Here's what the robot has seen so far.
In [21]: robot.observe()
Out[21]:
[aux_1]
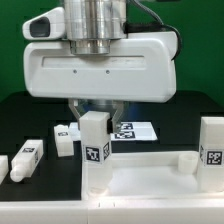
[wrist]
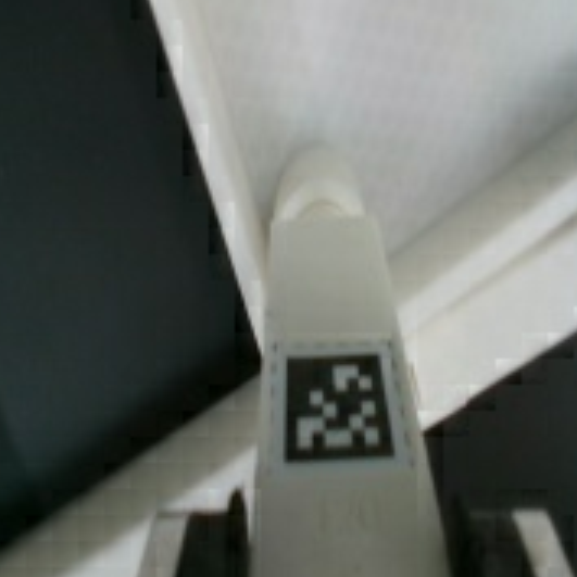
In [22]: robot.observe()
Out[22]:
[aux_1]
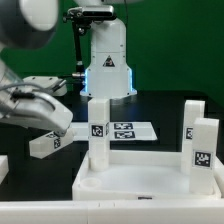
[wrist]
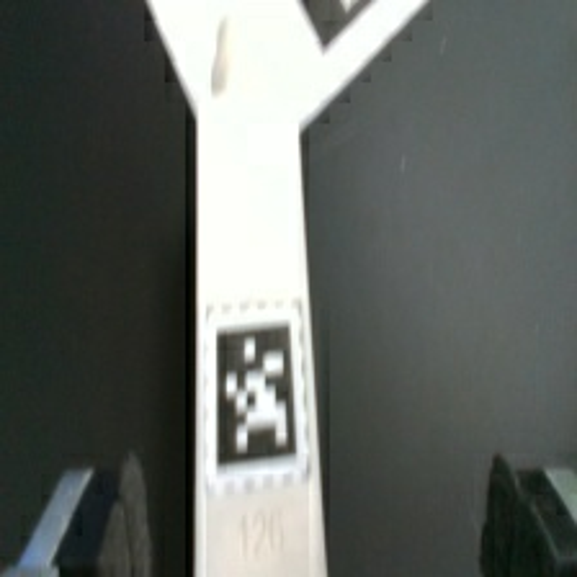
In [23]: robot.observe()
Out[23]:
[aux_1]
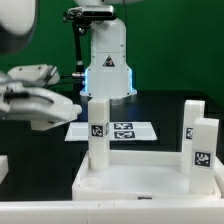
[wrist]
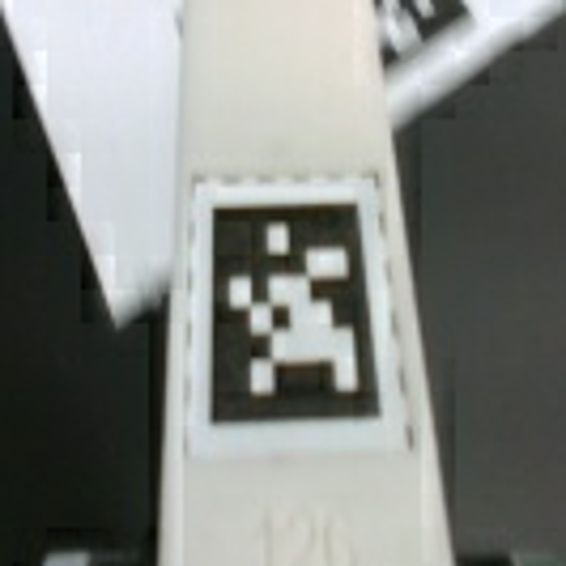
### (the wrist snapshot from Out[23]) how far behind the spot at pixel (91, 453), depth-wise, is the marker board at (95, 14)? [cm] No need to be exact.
~5 centimeters.

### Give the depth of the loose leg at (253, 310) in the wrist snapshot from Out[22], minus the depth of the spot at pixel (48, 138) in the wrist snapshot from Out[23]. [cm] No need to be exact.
-10 centimeters.

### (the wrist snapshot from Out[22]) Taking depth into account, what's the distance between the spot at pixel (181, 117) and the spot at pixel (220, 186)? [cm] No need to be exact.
~5 centimeters.

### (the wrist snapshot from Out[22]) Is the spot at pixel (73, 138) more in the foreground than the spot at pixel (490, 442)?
No.

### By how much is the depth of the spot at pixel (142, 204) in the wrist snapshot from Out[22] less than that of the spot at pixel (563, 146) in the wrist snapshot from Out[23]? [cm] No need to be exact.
9 centimeters.

